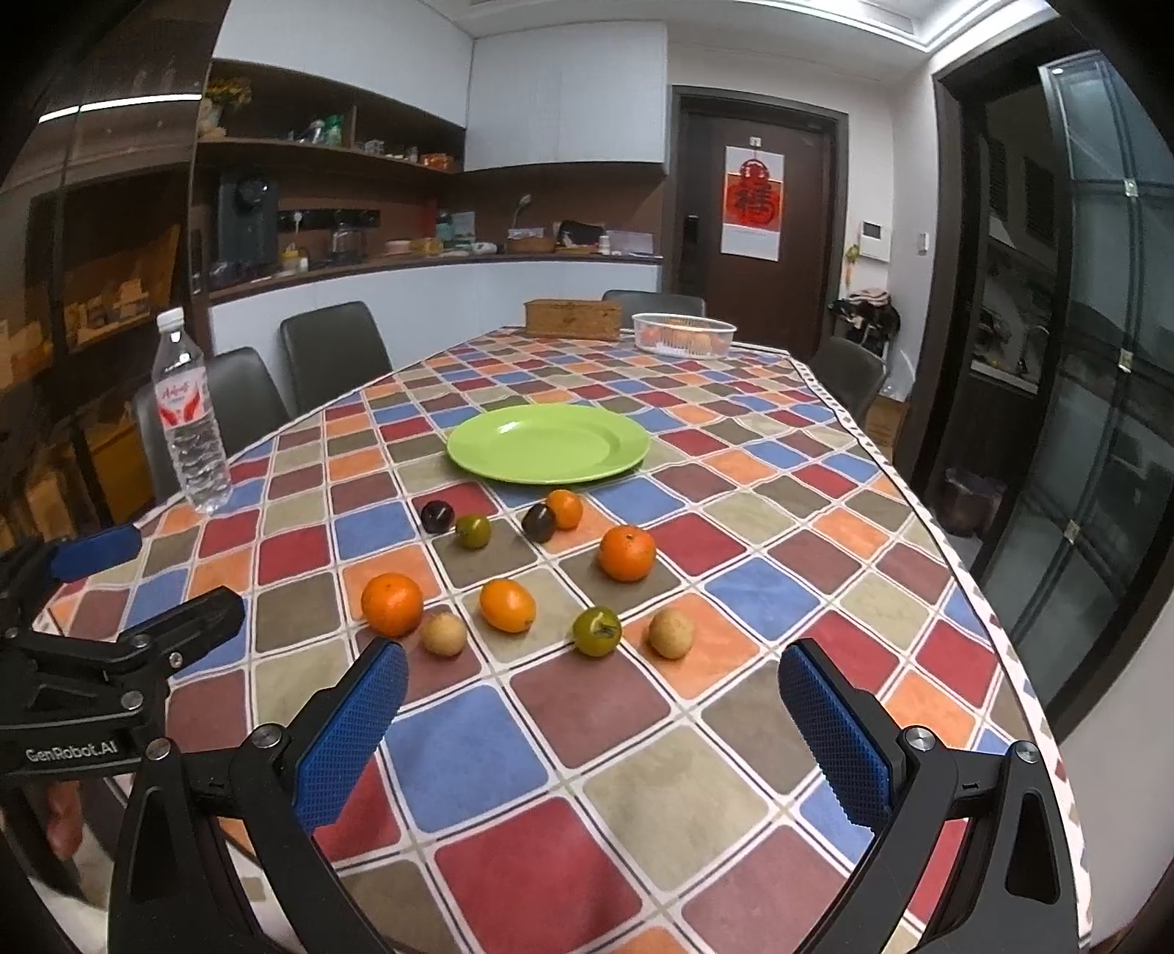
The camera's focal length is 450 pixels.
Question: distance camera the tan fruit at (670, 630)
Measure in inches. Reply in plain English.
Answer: The z-distance from the camera to the tan fruit at (670, 630) is 10 inches.

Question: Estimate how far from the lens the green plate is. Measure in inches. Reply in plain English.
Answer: The green plate appears at a camera distance of 20 inches.

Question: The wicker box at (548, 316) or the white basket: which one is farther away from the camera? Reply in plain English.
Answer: Seen from the camera, of the wicker box at (548, 316) and the white basket the further one is the wicker box.

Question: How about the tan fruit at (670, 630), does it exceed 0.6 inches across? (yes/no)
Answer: Yes

